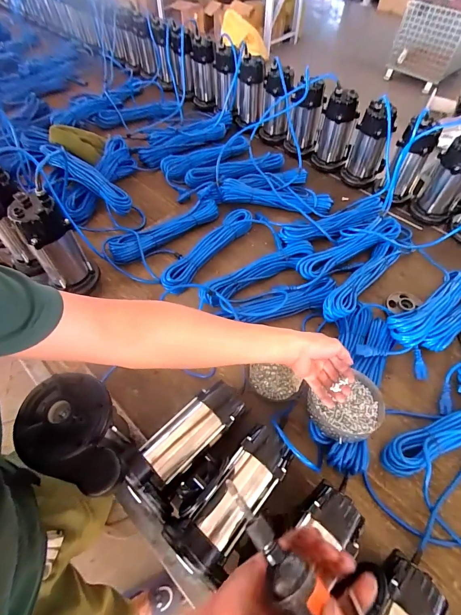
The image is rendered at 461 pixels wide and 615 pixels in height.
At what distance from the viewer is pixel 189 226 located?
0.96m

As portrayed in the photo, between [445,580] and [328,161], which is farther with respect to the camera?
[328,161]

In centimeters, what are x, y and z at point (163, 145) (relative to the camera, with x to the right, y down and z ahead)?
(-24.5, -59.4, 118.5)

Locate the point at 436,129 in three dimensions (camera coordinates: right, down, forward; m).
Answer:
(0.537, -0.463, 0.844)

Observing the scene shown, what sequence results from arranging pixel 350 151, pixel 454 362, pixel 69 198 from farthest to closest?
pixel 350 151 > pixel 69 198 > pixel 454 362

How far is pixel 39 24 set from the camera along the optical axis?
2.02 meters

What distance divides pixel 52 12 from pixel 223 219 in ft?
6.29

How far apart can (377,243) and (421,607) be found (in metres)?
0.76

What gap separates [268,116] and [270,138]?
21.4 cm

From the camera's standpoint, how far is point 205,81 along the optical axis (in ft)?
4.36

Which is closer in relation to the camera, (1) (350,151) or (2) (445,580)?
(2) (445,580)

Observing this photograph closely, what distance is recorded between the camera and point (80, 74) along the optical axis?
156.3 centimetres

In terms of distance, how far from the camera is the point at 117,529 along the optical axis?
123.7cm

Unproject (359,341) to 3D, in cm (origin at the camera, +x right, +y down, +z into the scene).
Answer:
(29.0, 7.7, 72.5)

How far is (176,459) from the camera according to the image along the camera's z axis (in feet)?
1.78

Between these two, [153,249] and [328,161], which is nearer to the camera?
[153,249]

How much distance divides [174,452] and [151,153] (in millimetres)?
1025

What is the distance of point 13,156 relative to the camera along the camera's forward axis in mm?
1026

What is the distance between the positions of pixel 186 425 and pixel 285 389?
8.85 inches

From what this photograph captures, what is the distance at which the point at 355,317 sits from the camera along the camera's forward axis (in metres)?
0.76

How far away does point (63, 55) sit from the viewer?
5.389ft

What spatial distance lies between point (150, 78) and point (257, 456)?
171.2 centimetres

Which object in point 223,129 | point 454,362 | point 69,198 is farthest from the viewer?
point 223,129
